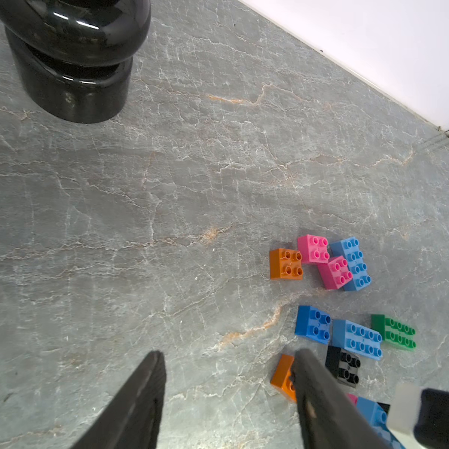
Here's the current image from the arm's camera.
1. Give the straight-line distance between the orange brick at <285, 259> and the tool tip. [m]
0.205
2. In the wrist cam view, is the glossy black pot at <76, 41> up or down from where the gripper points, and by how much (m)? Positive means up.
+0.112
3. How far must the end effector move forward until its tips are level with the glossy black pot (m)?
0.134
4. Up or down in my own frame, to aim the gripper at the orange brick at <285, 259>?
down
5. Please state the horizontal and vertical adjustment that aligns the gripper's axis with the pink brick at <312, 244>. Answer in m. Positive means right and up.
+0.109, -0.076
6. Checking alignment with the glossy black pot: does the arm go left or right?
left
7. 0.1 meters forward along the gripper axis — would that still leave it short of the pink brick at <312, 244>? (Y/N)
Y
